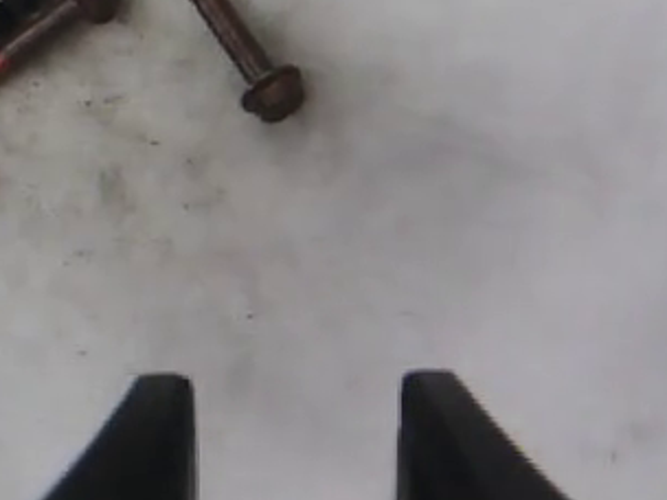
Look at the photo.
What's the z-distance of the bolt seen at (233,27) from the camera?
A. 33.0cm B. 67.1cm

A

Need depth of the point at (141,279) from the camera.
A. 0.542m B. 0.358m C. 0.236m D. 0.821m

B

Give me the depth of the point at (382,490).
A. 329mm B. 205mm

A

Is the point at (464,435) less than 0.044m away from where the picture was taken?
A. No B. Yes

A

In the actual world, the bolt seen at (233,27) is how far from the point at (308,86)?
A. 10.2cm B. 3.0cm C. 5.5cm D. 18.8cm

B

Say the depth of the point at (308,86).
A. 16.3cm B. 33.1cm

B

